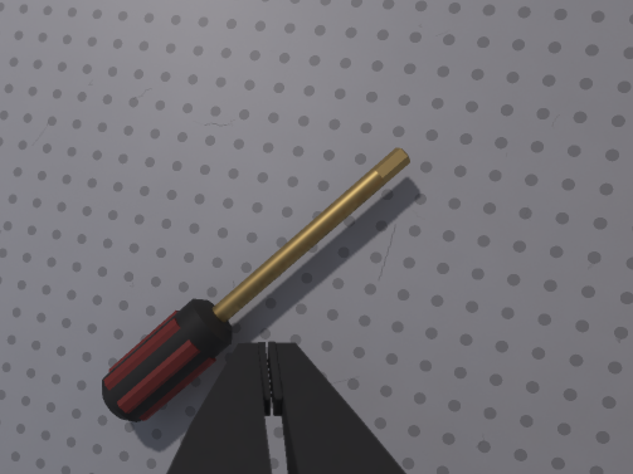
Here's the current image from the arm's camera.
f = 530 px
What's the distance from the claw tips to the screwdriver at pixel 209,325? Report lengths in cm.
It measures 2cm.

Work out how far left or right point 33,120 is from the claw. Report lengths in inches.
Something like 3in to the left.

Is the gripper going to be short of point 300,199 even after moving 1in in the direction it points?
yes

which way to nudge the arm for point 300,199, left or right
The answer is right.

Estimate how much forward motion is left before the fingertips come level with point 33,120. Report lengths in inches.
3in from the fingertips.

